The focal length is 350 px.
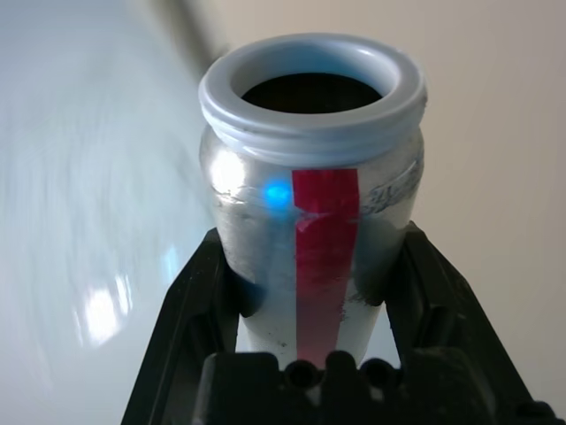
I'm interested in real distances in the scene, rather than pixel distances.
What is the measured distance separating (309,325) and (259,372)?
3.3 cm

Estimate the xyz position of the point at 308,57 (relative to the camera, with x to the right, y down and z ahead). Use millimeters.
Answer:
(6, -37, 82)

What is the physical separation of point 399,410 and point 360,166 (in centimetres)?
4.0

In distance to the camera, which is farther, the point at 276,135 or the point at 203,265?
the point at 203,265

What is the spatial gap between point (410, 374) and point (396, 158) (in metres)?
0.038

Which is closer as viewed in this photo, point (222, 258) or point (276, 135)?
point (276, 135)

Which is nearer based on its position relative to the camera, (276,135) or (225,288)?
(276,135)

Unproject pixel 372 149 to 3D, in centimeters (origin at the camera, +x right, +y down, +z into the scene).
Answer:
(1.6, -1.2, 6.2)

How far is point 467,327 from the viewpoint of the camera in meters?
0.070

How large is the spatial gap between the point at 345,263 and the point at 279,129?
3.4cm

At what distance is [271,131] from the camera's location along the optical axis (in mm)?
58

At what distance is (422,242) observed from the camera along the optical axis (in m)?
0.092

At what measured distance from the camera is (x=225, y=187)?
71mm

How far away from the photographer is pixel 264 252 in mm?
77

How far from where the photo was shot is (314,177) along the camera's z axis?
0.207 ft

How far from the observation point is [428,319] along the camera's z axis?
0.248 ft

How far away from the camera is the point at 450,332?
73 millimetres

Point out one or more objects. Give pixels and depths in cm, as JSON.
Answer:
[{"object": "small silver-grey cylindrical bottle", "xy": [256, 213], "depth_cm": 7.0}]
